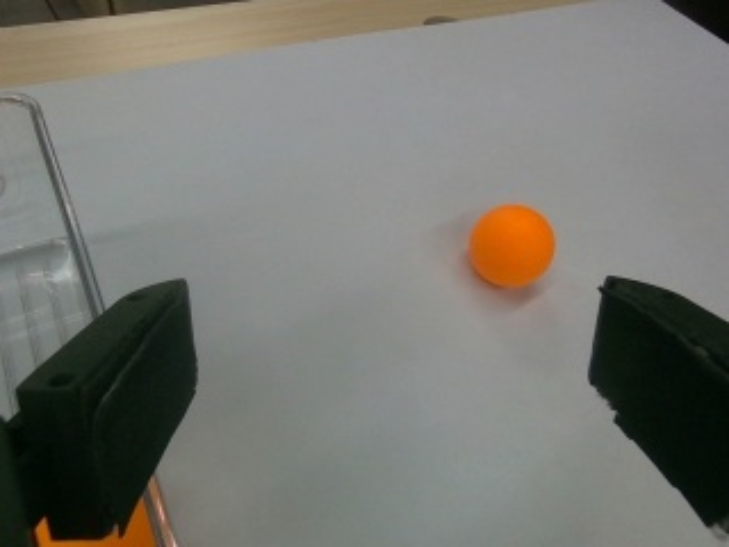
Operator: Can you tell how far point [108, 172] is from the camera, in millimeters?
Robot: Around 241 mm.
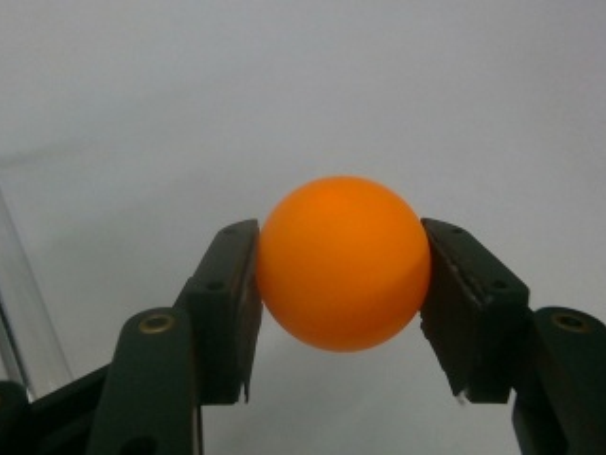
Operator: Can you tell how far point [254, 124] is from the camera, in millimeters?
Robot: Around 233 mm.
